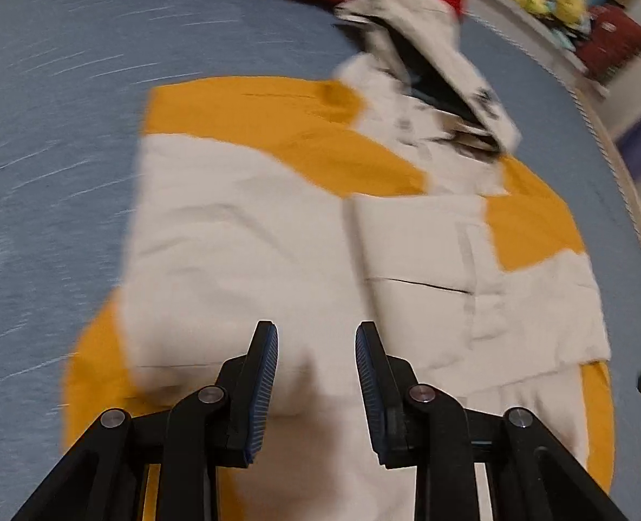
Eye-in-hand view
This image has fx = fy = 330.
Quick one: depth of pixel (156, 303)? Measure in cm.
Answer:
about 18.6 centimetres
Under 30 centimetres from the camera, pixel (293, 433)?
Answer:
yes
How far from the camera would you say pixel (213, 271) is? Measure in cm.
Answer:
about 21.3 centimetres
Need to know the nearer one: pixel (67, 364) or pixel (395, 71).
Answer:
pixel (67, 364)
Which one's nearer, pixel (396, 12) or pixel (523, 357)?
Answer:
pixel (523, 357)
